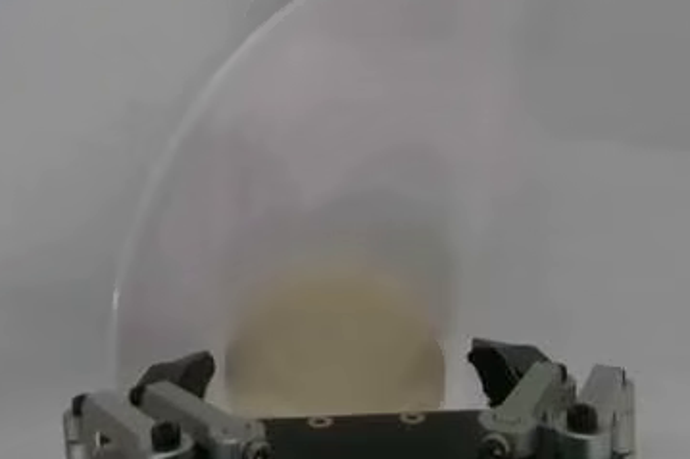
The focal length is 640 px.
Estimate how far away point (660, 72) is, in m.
0.241
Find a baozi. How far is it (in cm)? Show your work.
Pixel: (335, 338)
Endpoints: (230, 343), (435, 335)
Size in pixels = √((435 - 230)² + (343 - 335)²) = 205 px
Physical size ≈ 7.8 cm
Depth = focal length · physical size / size in pixels = 640 · 7.8 / 205 = 24.4 cm
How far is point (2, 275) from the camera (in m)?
0.229
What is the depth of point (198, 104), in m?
0.217
